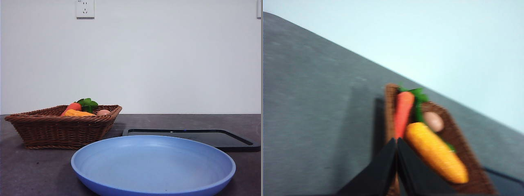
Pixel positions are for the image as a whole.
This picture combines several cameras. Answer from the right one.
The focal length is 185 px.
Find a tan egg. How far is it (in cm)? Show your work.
Pixel: (433, 121)
Opposite edges: (424, 112), (442, 129)
Span in pixels = sqrt((442 - 424)^2 + (129 - 112)^2) = 25 px
Actual span ≈ 6.0 cm
Distance from the camera = focal length * actual span / span in pixels = 185 * 6.0 / 25 = 44.4 cm
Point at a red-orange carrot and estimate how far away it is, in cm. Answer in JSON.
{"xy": [402, 111], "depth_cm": 39.0}
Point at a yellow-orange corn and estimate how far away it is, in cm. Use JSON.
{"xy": [436, 152], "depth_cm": 33.4}
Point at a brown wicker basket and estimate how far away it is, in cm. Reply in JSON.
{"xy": [466, 161], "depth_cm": 36.9}
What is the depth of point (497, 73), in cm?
81.3
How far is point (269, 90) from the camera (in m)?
0.319
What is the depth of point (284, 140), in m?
0.257
